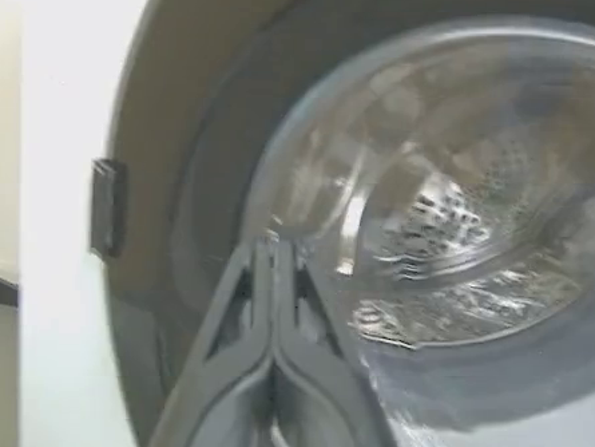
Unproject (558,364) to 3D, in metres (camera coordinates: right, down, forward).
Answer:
(0.198, 0.107, 0.497)

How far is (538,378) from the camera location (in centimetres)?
50.0

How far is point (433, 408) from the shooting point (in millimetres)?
507

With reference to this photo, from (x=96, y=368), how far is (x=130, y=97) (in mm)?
212

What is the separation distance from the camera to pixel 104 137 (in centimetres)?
39.8

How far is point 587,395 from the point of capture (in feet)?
1.615

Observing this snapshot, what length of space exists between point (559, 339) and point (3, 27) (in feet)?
2.658

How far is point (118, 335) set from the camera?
16.96 inches

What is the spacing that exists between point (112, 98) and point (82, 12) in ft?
0.168

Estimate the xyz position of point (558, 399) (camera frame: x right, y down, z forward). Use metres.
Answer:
(0.197, 0.133, 0.496)

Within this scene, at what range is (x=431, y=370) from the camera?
51.6 centimetres

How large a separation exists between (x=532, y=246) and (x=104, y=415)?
0.343 metres

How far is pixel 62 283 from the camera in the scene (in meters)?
0.445

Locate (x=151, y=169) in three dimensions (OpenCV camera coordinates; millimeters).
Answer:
(-86, -32, 385)

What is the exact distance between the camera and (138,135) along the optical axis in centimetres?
37.9

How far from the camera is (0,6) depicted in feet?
2.898
